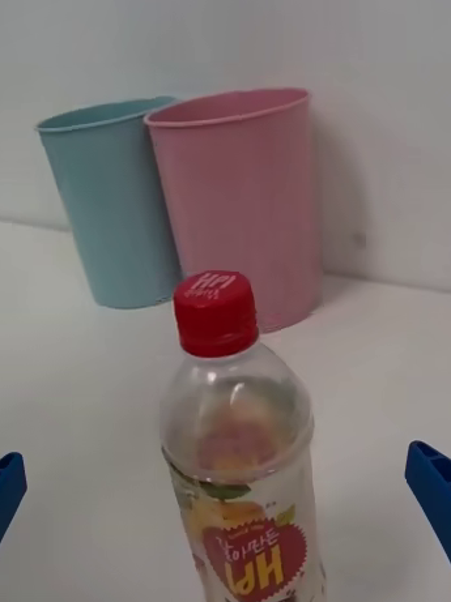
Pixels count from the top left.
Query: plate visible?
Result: No
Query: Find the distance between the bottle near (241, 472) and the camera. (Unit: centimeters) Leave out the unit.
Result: 19.9
